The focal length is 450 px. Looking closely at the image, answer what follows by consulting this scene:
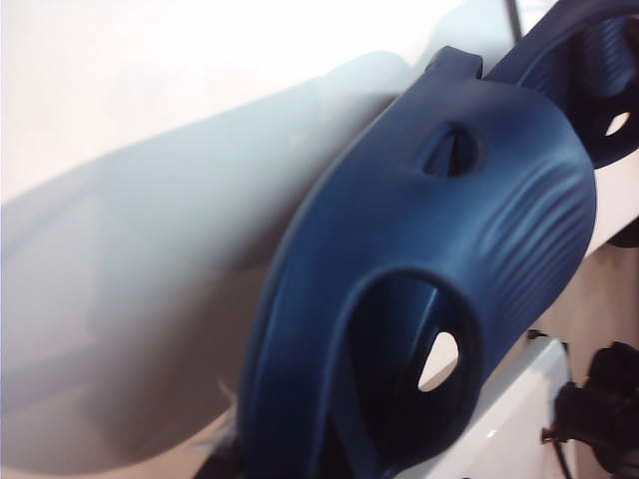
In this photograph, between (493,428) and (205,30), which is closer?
(205,30)

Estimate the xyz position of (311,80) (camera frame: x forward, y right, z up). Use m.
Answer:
(0.240, -0.009, 0.085)

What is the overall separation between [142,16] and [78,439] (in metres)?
0.157

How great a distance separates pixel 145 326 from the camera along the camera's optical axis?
17.6cm

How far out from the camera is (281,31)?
0.735ft

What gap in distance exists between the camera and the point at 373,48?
27.8cm

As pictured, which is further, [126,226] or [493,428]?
[493,428]

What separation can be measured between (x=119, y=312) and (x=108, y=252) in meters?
0.023

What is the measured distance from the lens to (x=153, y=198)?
0.178 metres

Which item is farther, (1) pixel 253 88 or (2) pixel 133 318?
(1) pixel 253 88

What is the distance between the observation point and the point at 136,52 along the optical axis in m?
0.172

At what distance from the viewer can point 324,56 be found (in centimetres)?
24.7

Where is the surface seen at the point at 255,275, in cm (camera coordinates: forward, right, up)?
(21.4, -3.5, -1.7)

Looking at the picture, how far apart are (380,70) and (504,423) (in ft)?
1.138

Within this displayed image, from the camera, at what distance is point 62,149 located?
0.507 ft

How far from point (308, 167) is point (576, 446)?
0.531 meters

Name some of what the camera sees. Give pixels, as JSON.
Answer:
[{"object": "held slipper", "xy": [419, 259]}]

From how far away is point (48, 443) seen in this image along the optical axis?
5.99 inches
